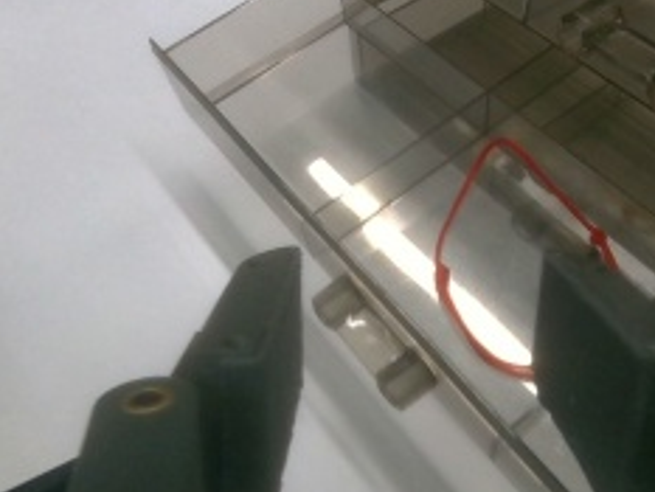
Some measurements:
Taking depth into account, point column 560, row 454 and the pulled-out drawer at column 305, row 96 are 6.7 inches apart.
Seen from the camera, point column 310, row 380 lies at a depth of 7.6 inches.
The camera sees the pulled-out drawer at column 305, row 96 at a depth of 10.3 inches.
In the real scene, point column 442, row 344 and point column 310, row 380 are separated by 1.7 inches, point to point.
From where the picture was taken, point column 406, row 243 is about 8.6 inches away.
In the real scene, point column 338, row 473 and point column 406, row 243 are separated by 3.2 inches, point to point.
The z-distance from the camera to point column 338, row 473 is 7.0 inches.
A string stretched from point column 465, row 442 to point column 411, row 451 would measure 0.6 inches.
